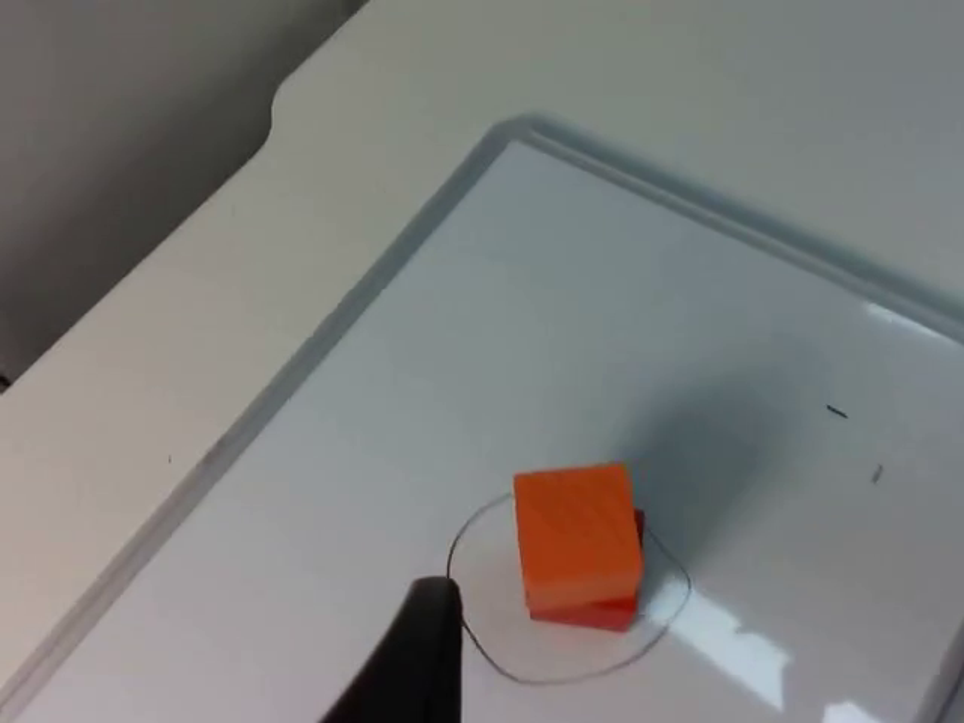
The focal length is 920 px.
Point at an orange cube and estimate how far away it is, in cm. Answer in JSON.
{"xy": [580, 553], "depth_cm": 37.8}
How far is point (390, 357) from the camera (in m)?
0.55
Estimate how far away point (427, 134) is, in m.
0.63
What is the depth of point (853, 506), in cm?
48.4
